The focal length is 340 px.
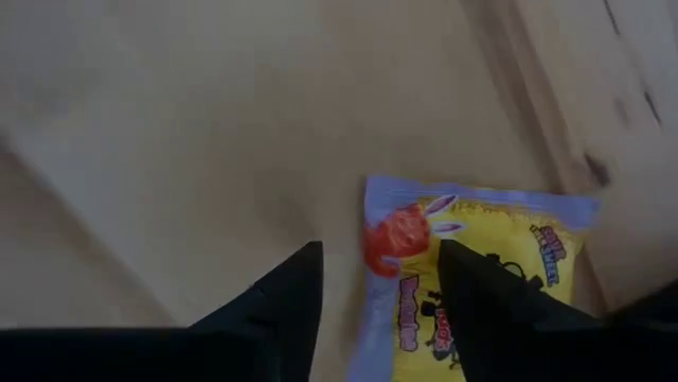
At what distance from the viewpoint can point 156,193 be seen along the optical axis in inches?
4.26

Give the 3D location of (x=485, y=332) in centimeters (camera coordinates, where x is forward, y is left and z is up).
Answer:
(7.5, -3.2, -3.1)

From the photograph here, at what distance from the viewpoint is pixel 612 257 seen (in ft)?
0.414

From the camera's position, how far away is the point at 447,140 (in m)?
0.109

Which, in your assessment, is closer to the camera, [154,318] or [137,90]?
[137,90]

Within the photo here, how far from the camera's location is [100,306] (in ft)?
0.390

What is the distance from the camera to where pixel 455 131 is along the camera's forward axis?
10.8cm

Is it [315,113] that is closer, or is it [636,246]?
[315,113]

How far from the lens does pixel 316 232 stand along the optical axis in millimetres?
116

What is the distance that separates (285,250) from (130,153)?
0.185ft

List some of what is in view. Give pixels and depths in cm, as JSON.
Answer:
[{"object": "yellow candy packet", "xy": [498, 236], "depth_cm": 11.0}]

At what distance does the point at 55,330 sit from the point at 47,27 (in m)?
0.095

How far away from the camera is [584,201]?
0.388 ft

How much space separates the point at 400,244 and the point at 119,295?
0.098m

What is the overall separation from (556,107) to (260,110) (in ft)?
0.303

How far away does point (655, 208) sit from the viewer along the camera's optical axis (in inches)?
4.78

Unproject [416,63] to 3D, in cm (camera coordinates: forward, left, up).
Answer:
(10.2, -2.2, 3.8)
